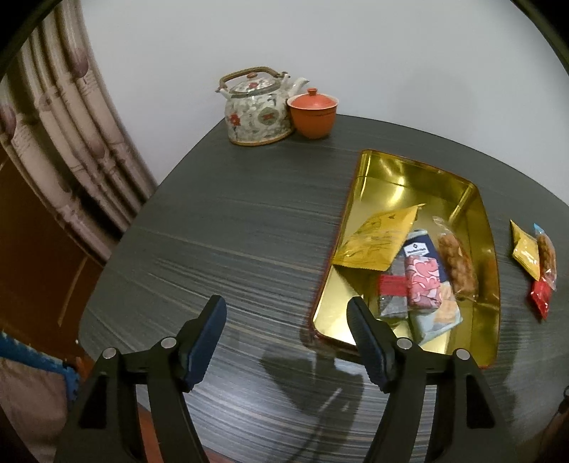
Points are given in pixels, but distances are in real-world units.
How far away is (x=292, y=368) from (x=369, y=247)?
0.125 meters

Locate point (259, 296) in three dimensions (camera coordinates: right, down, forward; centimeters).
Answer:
(-2.4, 5.4, 20.7)

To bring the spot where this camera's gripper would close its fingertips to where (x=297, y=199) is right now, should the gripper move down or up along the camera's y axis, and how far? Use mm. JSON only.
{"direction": "up", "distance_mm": 87}

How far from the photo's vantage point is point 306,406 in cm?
14.5

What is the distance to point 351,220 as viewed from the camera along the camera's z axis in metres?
0.243

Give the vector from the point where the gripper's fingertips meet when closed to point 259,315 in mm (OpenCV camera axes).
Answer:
(-23, 35, 66)

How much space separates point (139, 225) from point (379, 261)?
0.325 meters

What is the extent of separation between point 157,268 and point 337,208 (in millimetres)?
235

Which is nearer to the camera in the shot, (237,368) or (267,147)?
(237,368)

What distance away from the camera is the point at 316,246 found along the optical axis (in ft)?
0.762

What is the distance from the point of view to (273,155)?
33.7 centimetres

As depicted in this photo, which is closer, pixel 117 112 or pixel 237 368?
pixel 237 368

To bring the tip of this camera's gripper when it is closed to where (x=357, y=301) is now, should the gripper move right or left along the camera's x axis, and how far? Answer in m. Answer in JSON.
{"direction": "right", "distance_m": 0.037}

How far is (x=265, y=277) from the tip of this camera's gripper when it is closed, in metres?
0.090

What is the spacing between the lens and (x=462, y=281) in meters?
0.158

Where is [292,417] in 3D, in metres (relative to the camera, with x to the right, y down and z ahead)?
(0.006, 0.148, 0.140)

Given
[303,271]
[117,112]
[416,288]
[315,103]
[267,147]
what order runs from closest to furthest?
[416,288] < [303,271] < [315,103] < [267,147] < [117,112]

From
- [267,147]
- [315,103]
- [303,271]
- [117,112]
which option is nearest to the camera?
[303,271]

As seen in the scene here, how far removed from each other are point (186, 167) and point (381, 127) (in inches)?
15.37

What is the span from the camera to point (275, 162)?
325 millimetres

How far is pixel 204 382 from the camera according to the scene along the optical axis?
162 mm

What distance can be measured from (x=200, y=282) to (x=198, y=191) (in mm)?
151

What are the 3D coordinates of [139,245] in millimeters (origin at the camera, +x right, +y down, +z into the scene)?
(-205, 6, 261)

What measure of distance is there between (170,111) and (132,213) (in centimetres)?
48.3

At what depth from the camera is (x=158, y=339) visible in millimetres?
187

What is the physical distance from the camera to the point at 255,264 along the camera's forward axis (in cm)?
22.9
